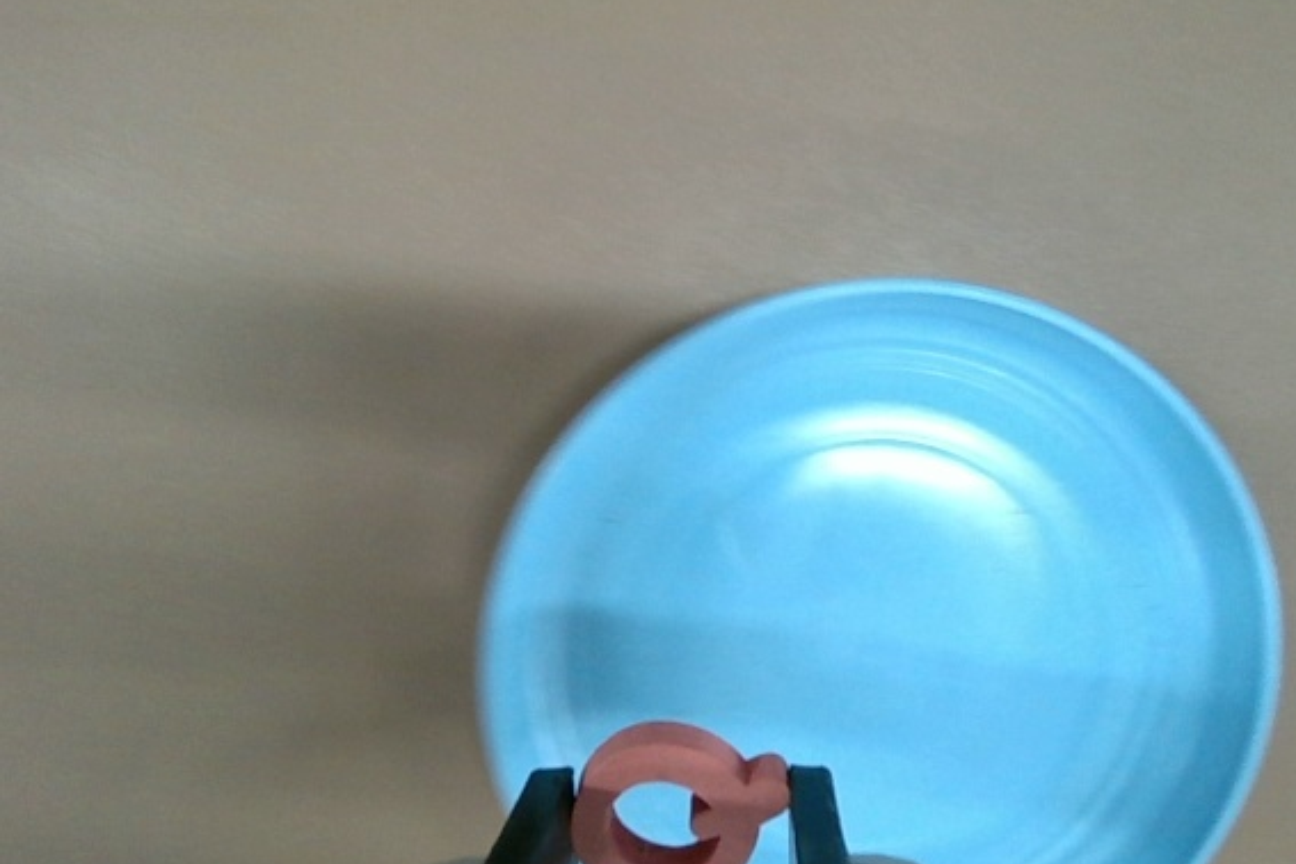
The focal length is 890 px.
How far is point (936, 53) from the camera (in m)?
0.216
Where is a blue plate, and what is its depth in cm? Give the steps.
Location: (897, 533)
Edges: (528, 487), (1279, 678)
Size in pixels = √((1279 - 528)² + (678 - 487)²) = 775 px
True size ≈ 19.0 cm
Distance = focal length · true size / size in pixels = 890 · 19.0 / 775 = 21.8 cm
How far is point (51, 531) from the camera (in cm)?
22.8
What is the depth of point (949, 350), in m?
0.217
